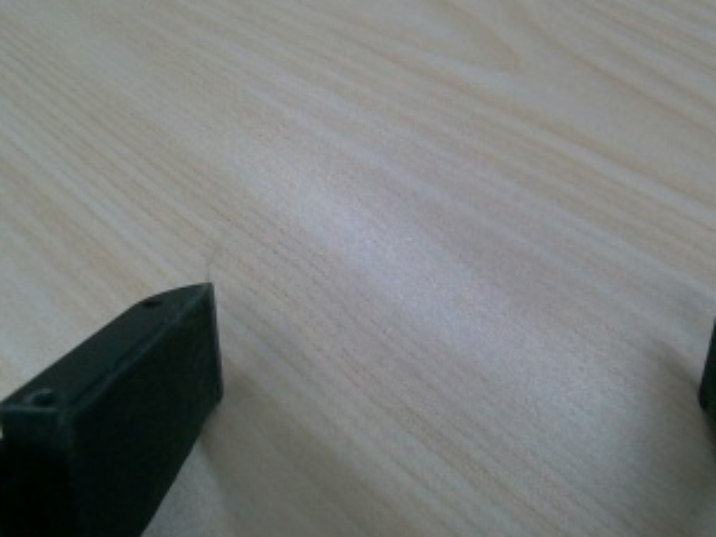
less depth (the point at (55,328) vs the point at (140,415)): the point at (140,415)
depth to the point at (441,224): 114 millimetres
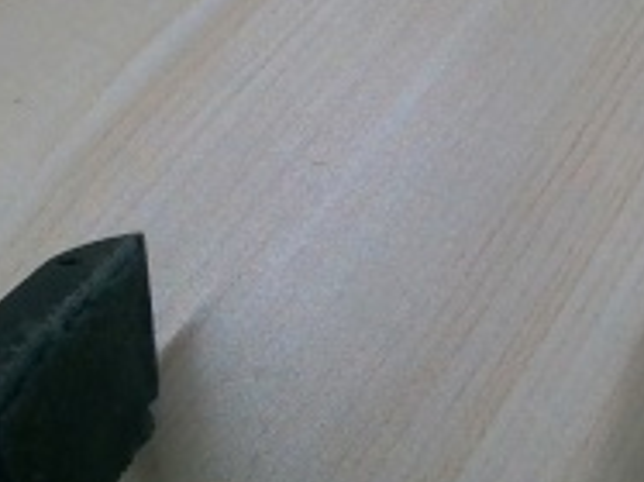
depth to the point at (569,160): 117 millimetres
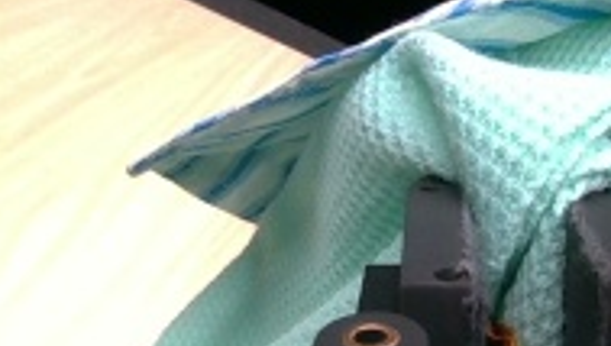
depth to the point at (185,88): 475 millimetres
